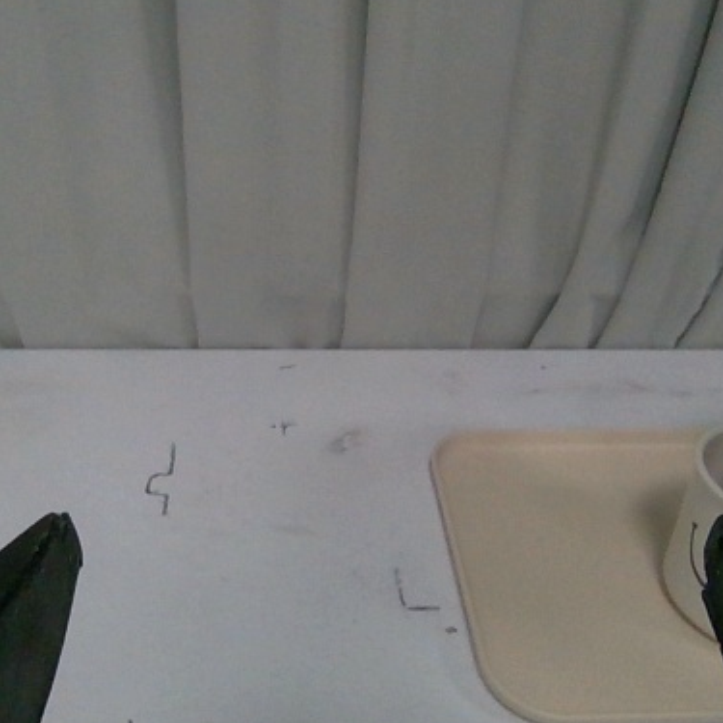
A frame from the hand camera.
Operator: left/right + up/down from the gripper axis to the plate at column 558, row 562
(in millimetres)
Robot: 136 to the right; 252 down
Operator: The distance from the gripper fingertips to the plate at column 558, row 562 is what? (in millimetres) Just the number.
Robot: 378
